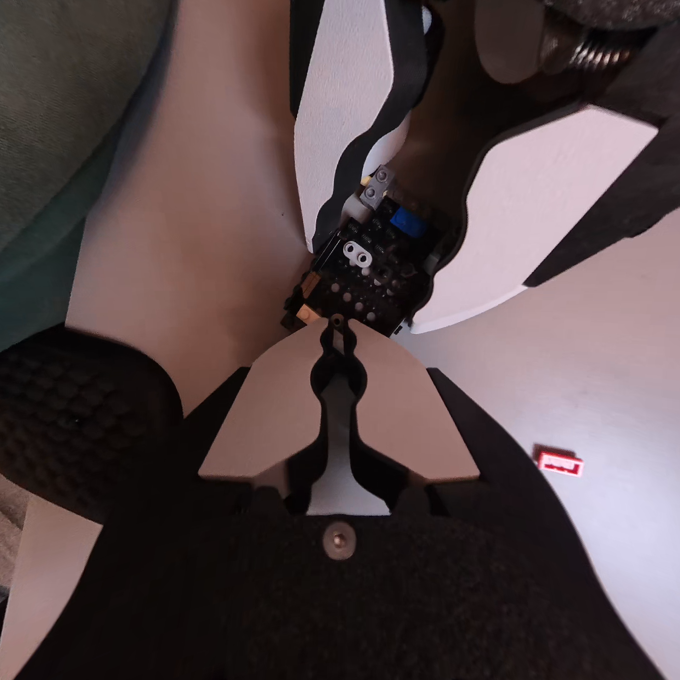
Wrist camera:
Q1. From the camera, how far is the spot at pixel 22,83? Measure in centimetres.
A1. It's 11.3 centimetres away.

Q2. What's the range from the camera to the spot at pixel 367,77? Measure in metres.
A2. Looks like 0.075 metres.

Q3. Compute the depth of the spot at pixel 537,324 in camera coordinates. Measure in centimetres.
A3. 12.6 centimetres, roughly.

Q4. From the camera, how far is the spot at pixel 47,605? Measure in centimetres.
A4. About 26.1 centimetres from the camera.

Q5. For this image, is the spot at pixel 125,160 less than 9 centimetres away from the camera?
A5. No

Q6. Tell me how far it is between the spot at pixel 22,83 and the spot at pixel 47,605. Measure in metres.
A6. Somewhere around 0.401 metres.

